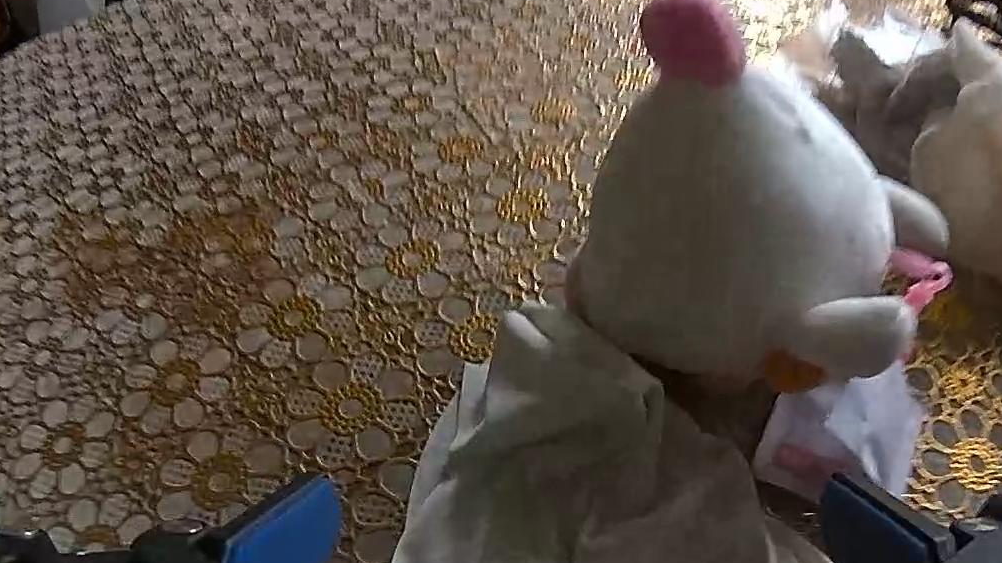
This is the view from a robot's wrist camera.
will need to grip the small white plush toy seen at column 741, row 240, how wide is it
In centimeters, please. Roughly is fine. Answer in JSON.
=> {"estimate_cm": 8}
